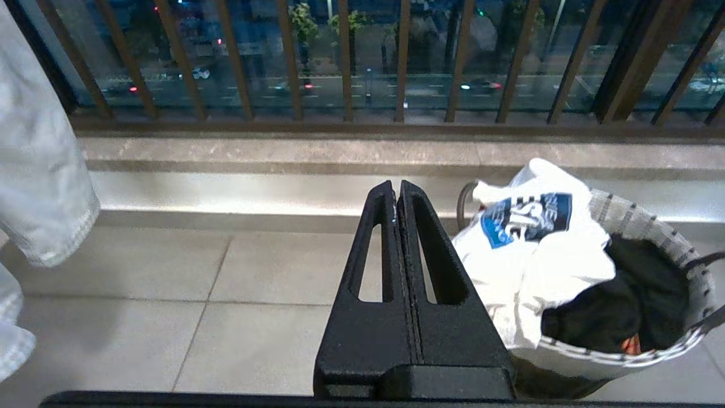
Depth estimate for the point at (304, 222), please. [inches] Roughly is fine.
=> About 42 in
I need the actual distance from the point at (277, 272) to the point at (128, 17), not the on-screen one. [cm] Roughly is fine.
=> About 69 cm
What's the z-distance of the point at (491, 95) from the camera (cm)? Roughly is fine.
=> About 92 cm
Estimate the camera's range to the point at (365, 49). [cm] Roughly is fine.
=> About 84 cm
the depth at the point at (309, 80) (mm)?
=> About 903 mm
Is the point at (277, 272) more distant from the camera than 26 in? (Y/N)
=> Y
